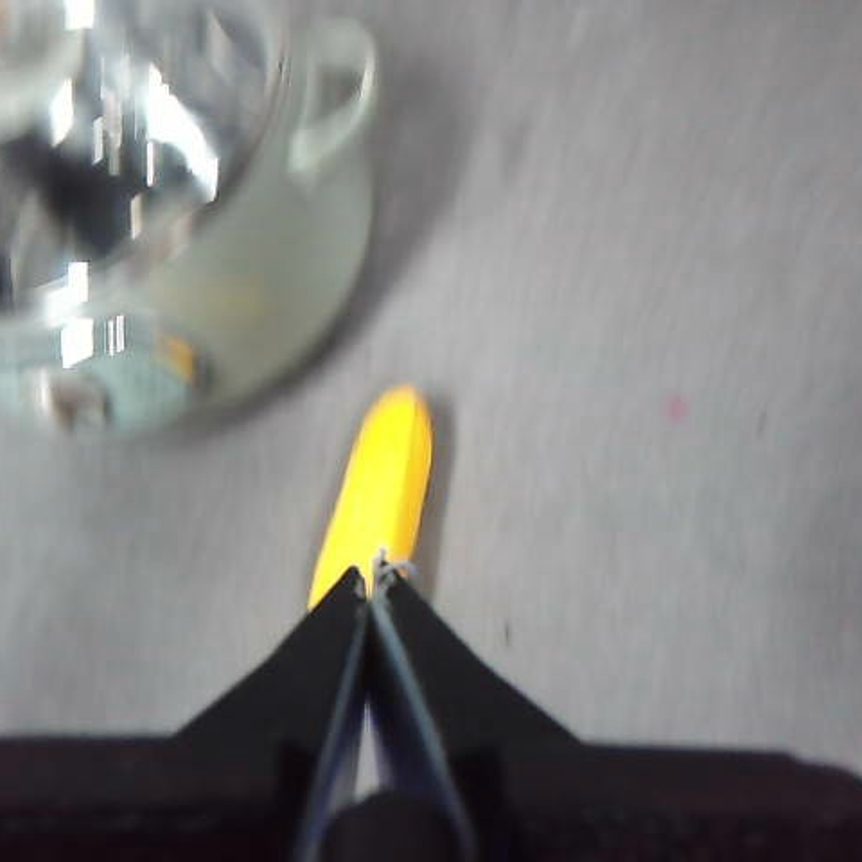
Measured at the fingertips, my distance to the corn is 23.4 centimeters.
